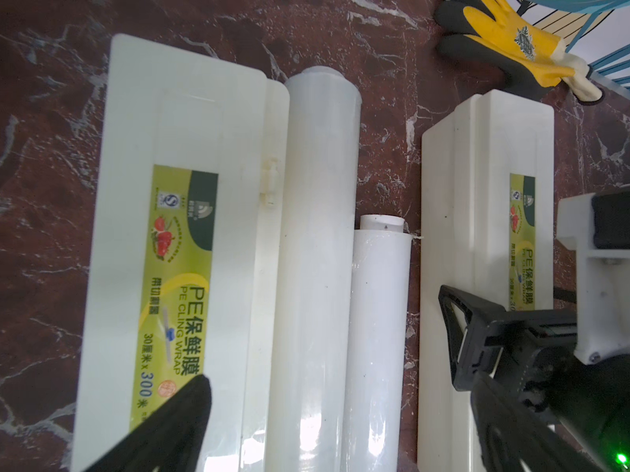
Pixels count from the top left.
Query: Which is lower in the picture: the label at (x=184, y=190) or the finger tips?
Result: The finger tips.
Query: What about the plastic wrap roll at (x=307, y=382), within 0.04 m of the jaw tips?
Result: No.
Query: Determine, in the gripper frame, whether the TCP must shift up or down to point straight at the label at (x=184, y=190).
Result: Up.
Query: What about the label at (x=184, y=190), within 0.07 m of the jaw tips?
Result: No.
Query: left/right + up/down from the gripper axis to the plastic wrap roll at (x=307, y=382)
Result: Left 0.023 m; down 0.084 m.
